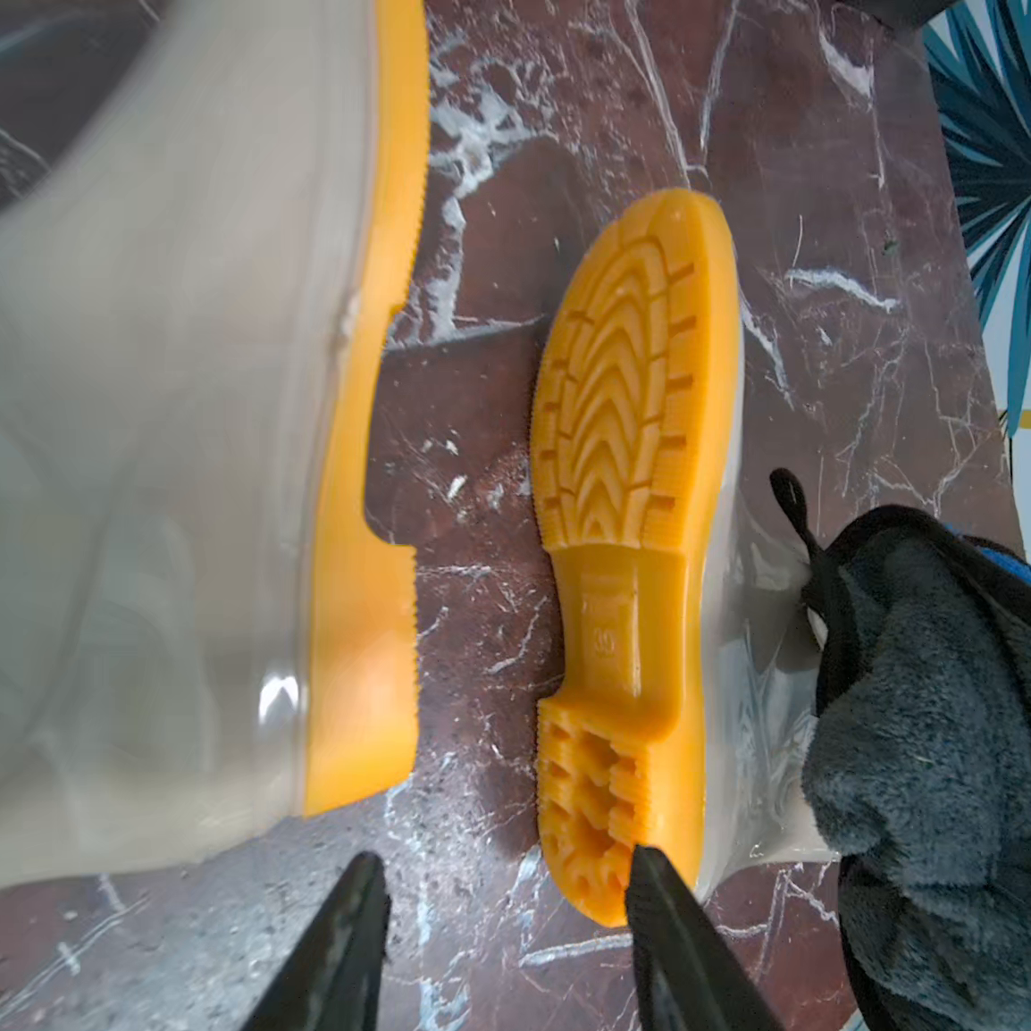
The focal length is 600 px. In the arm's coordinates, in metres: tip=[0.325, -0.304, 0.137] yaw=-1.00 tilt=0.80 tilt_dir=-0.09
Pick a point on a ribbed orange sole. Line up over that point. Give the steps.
Ribbed orange sole: pixel (643, 351)
Spot straight below the gripper: (364, 780)
Error right in the image ≈ 0.085 m
Error up in the image ≈ 0.119 m
Image right, in the arm's axes = (cos(yaw), sin(yaw)) = (cos(-1.00), sin(-1.00)) = (0.540, -0.841)
Image up, in the arm's axes = (-sin(yaw), cos(yaw)) = (0.841, 0.540)
Move = error right * image right + error up * image up = 0.085 * (0.540, -0.841) + 0.119 * (0.841, 0.540) = (0.146, -0.007) m
New position = tip + move = (0.325, -0.304) + (0.146, -0.007) = (0.471, -0.311) m
Distance to move = sqrt(0.146^2 + (-0.007)^2) = 0.146 m
Already lined up (within 0.02 m)? 0.146 >= 0.02, so no
